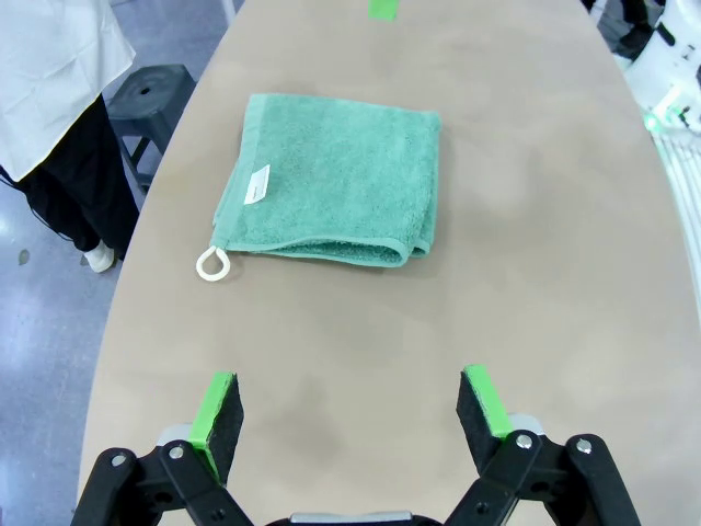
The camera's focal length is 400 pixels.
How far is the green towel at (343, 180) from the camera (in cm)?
39.2
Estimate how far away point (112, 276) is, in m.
1.311
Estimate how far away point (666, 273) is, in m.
0.325
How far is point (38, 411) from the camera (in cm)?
110.4
